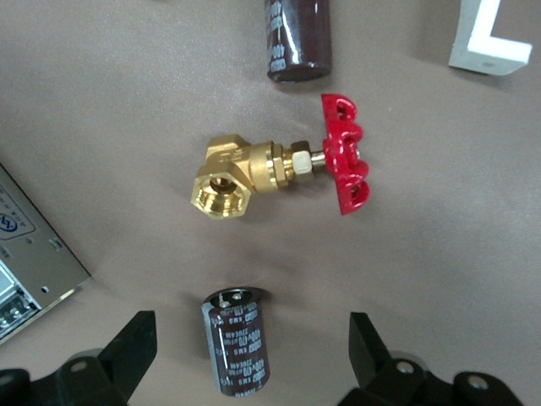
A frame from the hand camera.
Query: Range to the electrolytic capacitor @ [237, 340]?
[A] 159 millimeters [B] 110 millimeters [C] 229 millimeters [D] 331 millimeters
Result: A
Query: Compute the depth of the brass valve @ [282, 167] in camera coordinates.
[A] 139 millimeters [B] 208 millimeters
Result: A
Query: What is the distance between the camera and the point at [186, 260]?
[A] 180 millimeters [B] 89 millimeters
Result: A
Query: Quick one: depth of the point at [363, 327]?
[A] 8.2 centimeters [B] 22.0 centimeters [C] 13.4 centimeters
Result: C
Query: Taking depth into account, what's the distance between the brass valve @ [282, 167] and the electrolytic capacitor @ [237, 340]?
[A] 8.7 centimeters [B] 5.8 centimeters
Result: A
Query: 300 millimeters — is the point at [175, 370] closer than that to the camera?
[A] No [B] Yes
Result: B
